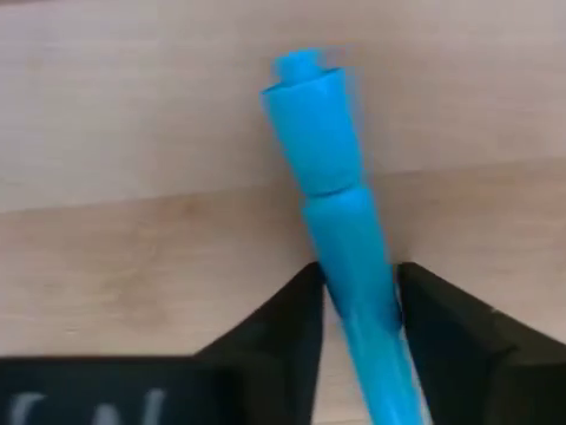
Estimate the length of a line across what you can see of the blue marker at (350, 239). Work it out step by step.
Actual size ≈ 1.7 cm
Edge pixels: (315, 248), (382, 232)
Size in pixels = √((382 − 315)² + (248 − 232)²) = 69 px
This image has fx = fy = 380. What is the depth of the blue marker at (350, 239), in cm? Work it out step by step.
Distance = focal length × actual size / size in pixels = 380 × 1.7 / 69 = 9.4 cm
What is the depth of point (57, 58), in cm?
8.7
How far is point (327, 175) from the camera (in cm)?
8.6
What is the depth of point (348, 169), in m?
0.087
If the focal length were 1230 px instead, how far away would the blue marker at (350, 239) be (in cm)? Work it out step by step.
Distance = focal length × actual size / size in pixels = 1230 × 1.7 / 69 = 30.3 cm
